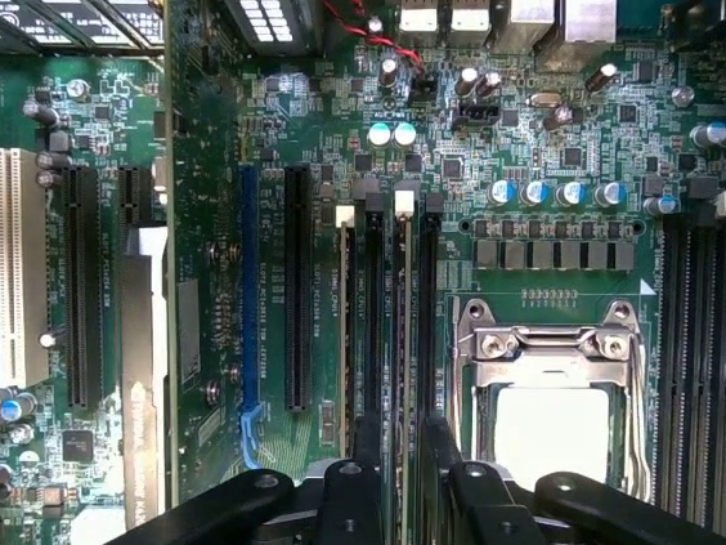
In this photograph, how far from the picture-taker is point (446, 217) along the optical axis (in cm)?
19.2

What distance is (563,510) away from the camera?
92mm

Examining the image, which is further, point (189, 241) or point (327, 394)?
point (327, 394)

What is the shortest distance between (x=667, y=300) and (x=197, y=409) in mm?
173

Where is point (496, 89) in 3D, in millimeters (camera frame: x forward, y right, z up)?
(188, 50, 68)

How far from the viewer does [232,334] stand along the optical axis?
172mm

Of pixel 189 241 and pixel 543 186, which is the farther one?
pixel 543 186

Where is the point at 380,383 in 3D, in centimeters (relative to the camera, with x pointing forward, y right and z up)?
(19.1, 0.7, -4.2)

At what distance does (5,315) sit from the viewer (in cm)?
17.8

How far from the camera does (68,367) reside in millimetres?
188

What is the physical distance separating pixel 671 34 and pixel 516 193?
0.083 meters

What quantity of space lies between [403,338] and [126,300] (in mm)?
100

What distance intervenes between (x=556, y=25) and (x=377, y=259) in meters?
0.099

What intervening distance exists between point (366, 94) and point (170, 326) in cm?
11.5

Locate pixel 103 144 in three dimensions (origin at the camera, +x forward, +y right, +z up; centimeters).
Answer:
(19.1, -9.8, 4.8)

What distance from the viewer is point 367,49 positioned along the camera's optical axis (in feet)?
0.625

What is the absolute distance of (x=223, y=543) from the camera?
0.279 ft

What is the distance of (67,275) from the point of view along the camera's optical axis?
0.186 m

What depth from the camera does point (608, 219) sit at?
192mm

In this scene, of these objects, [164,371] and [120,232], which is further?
[120,232]

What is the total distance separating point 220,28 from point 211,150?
40 mm
